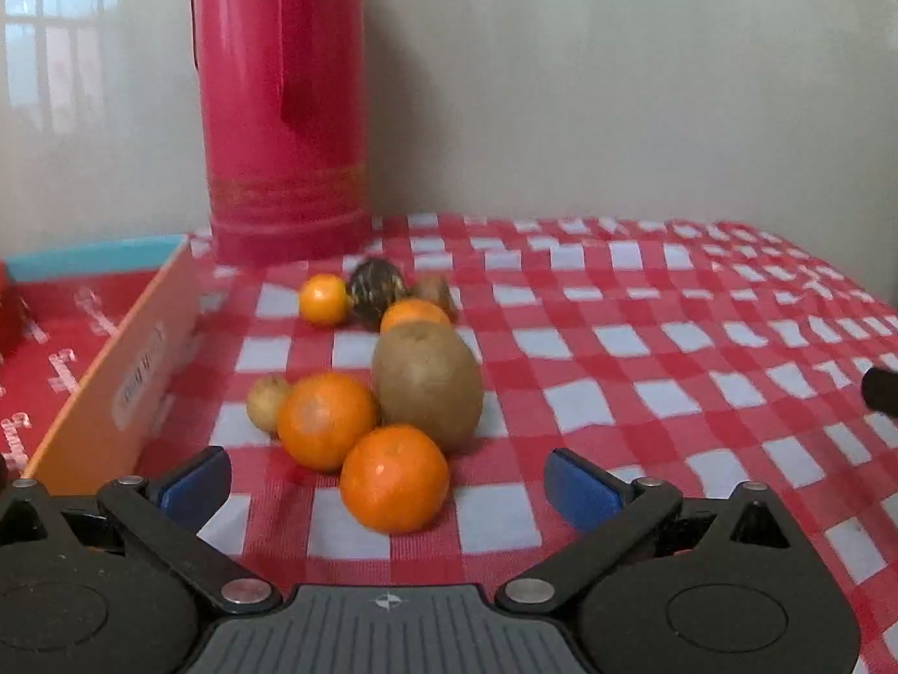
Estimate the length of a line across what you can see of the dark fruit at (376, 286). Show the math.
Physical size ≈ 3.9 cm
Endpoints: (354, 313), (394, 266)
Size in the image = √((394 - 354)² + (313 - 266)²) = 62 px
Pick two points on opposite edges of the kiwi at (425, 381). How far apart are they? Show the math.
Physical size ≈ 4.6 cm
Endpoints: (372, 364), (482, 401)
Size in the image = √((482 - 372)² + (401 - 364)²) = 116 px
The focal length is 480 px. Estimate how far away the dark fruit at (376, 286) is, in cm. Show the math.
Depth = focal length · physical size / size in the image = 480 · 3.9 / 62 = 30.2 cm
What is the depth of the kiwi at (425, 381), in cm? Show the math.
Depth = focal length · physical size / size in the image = 480 · 4.6 / 116 = 19.0 cm
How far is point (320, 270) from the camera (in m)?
0.37
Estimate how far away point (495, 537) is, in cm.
16.6
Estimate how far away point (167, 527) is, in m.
0.07
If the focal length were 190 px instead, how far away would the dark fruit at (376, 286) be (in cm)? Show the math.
Depth = focal length · physical size / size in the image = 190 · 3.9 / 62 = 12.0 cm
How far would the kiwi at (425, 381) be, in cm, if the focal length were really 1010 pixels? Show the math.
Depth = focal length · physical size / size in the image = 1010 · 4.6 / 116 = 40.1 cm
